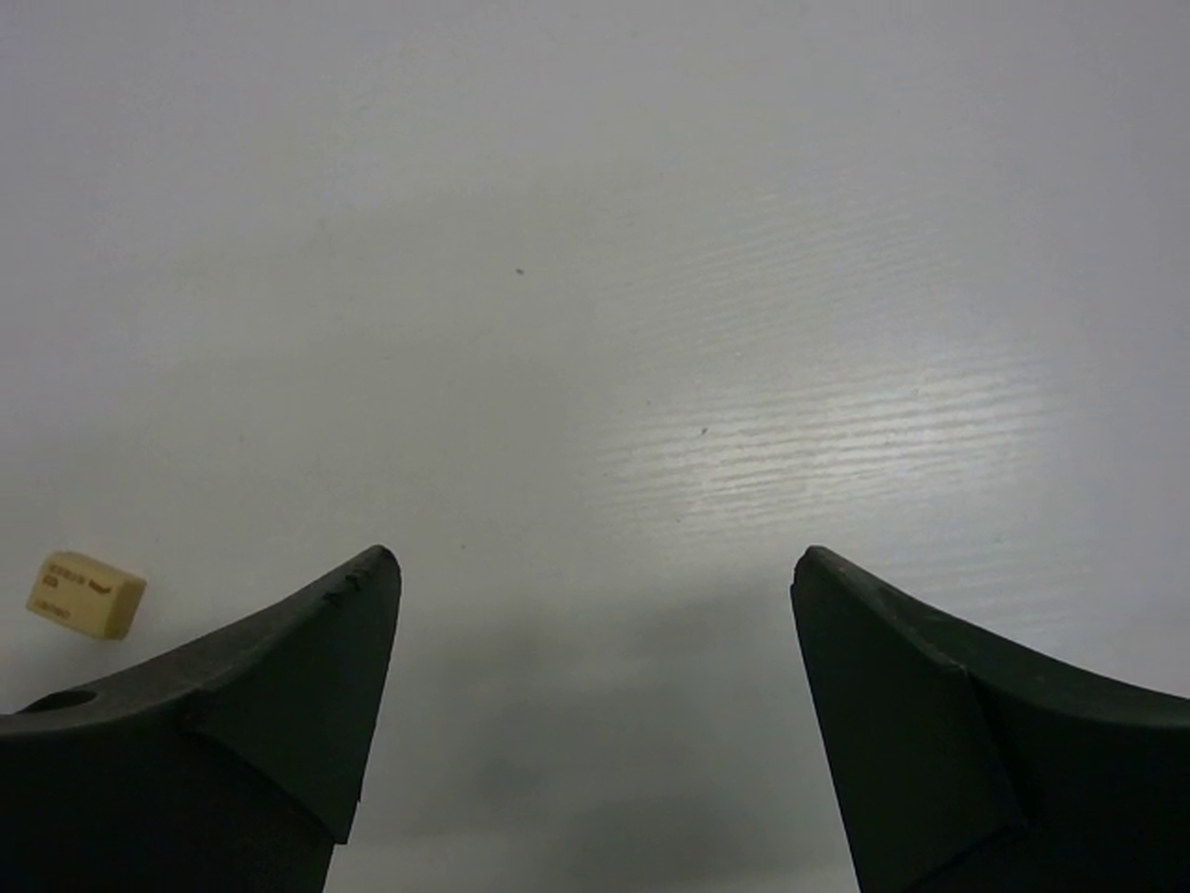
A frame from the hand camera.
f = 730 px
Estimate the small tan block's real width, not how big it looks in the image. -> 0.9 inches
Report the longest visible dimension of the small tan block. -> 1.3 inches
